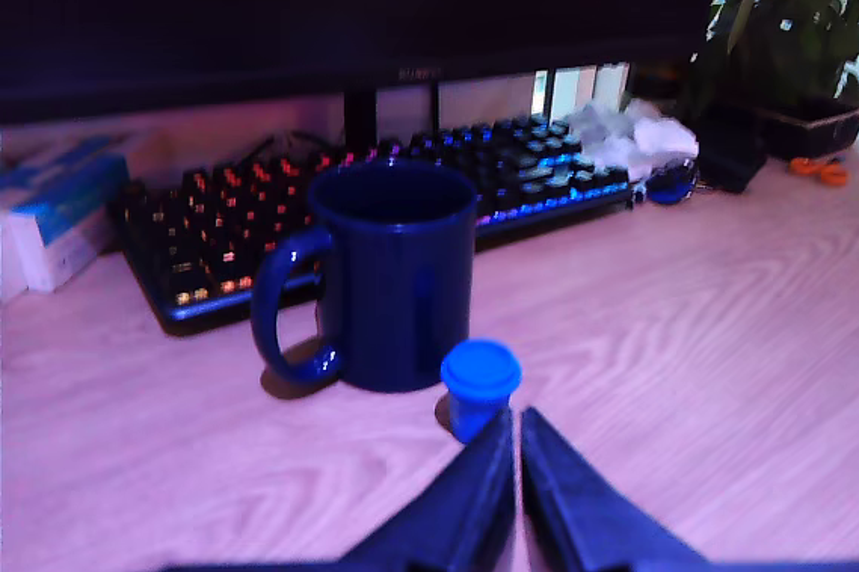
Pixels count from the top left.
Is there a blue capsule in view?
Yes.
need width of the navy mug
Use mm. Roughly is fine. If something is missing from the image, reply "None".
Approx. 103 millimetres.
